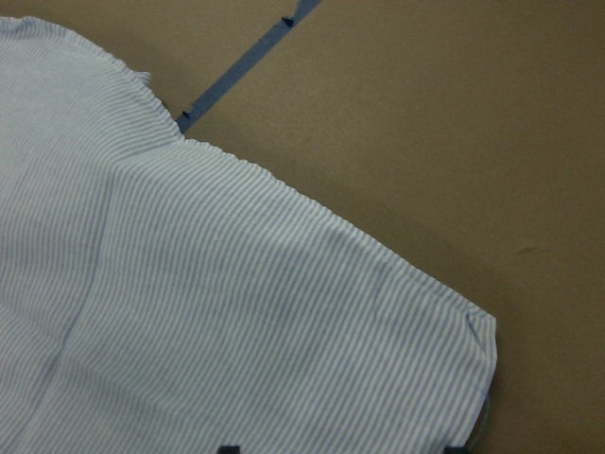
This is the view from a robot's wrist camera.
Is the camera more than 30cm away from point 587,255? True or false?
false
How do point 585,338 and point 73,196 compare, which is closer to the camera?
point 585,338
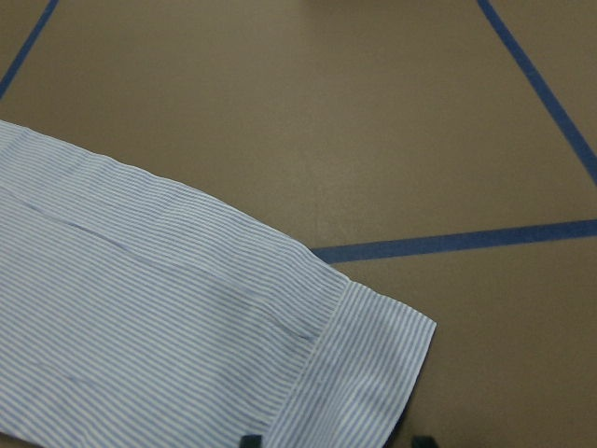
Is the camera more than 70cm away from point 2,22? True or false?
false
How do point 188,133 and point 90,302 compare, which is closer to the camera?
point 90,302
